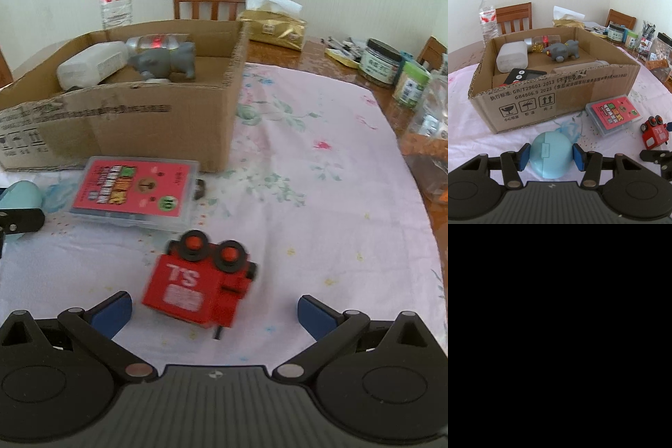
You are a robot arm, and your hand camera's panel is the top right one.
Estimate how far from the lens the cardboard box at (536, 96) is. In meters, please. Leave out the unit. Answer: 0.144
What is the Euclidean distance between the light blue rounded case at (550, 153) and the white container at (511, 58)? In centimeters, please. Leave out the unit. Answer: 18.7
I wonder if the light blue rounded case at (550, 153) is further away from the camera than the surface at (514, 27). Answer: no
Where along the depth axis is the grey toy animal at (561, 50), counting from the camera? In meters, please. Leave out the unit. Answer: 0.241
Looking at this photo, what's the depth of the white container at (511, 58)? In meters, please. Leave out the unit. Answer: 0.216
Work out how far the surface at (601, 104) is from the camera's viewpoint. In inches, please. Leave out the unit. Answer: 7.3
